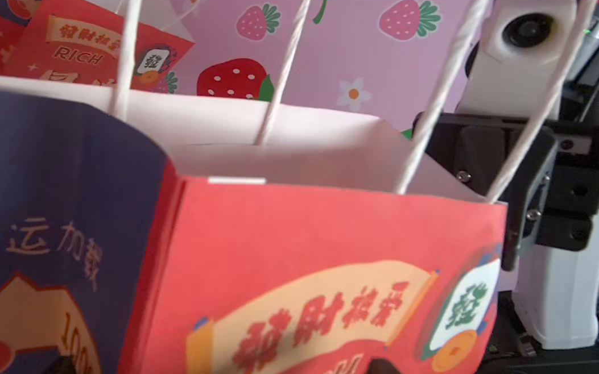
**how far between the surface at <373, 99> and the surface at <573, 208>**
about 508 millimeters

**How far back from the lens is the surface at <306, 68>?**
about 741 millimeters

**I want to know how far the surface at <516, 46> is from the surface at <388, 366>.**
about 185 millimeters

**Verify: the surface at <516, 46> has smaller depth from the camera than the surface at <373, 99>.**
yes

**What's the camera depth reading for the surface at <367, 40>?**
about 702 millimeters

**Find the depth of the surface at <272, 17>.**
about 731 millimeters

